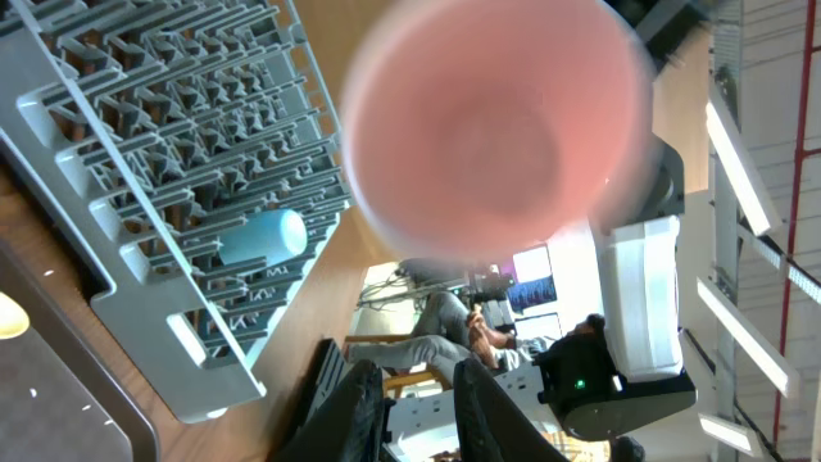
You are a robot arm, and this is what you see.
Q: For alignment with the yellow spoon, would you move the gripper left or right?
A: left
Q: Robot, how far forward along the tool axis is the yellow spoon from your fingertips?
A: 160 mm
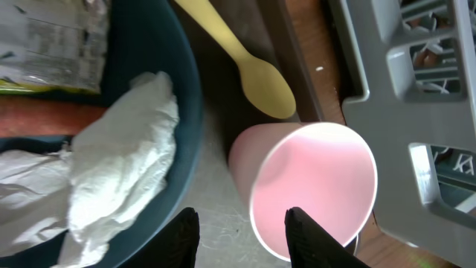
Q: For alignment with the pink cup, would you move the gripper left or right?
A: right
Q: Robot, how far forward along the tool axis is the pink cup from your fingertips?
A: 82 mm
